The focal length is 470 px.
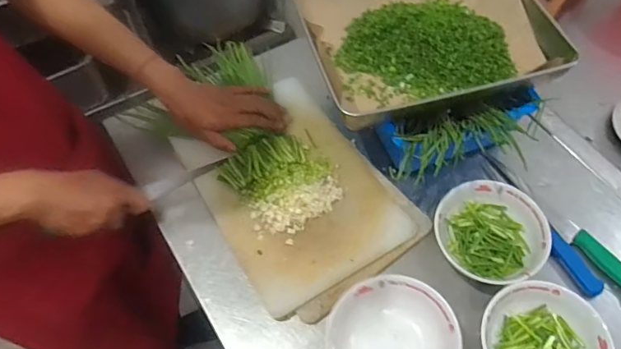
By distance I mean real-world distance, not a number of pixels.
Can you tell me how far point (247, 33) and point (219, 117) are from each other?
0.85 metres

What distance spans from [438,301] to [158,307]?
541 mm

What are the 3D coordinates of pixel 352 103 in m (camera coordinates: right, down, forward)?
(0.060, -0.100, 0.656)

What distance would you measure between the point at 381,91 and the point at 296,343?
14.22 inches

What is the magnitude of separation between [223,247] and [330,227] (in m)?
0.15

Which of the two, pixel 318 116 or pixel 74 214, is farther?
pixel 318 116

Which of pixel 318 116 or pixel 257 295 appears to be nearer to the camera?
pixel 257 295

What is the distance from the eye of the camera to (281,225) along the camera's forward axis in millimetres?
640

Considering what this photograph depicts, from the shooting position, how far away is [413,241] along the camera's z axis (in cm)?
63.6

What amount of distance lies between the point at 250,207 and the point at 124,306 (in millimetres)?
318

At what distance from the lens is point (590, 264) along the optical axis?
0.60 meters

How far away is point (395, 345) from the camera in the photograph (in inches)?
21.31

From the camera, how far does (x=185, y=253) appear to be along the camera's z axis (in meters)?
0.65

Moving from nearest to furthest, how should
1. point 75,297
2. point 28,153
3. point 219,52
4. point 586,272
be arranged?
point 586,272
point 28,153
point 75,297
point 219,52

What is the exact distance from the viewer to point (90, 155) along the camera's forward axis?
737mm

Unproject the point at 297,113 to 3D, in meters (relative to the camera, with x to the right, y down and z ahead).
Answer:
(-0.019, -0.097, 0.763)

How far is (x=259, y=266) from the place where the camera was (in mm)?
621

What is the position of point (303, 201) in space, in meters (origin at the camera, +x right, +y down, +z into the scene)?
(-0.007, 0.038, 0.653)

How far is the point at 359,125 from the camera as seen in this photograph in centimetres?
60.9

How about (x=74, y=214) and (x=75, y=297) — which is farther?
(x=75, y=297)

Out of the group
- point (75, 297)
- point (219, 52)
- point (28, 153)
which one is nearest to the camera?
point (28, 153)

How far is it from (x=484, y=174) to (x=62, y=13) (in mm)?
608

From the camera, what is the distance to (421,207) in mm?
679
